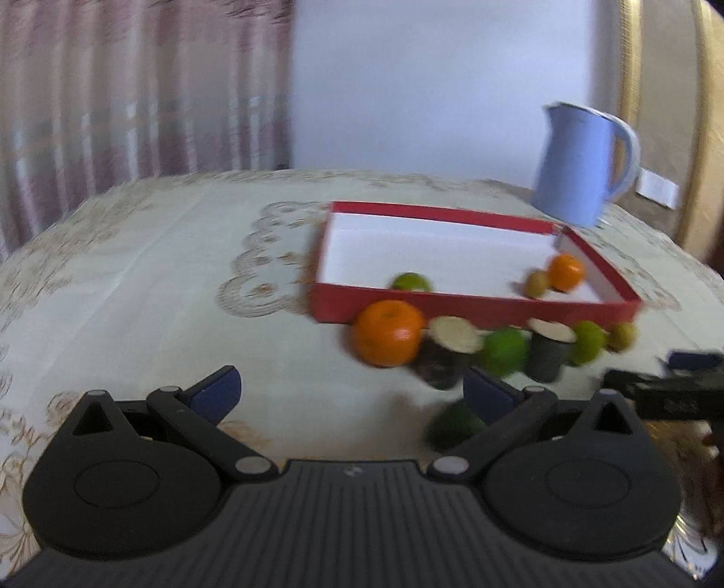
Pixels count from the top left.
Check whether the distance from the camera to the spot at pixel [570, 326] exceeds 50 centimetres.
no
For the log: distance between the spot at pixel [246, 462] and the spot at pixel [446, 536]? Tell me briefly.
4.2 centimetres
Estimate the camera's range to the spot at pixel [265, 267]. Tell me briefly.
It's roughly 31.5 centimetres from the lens.
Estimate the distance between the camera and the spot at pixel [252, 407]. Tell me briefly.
Close to 17.7 centimetres.
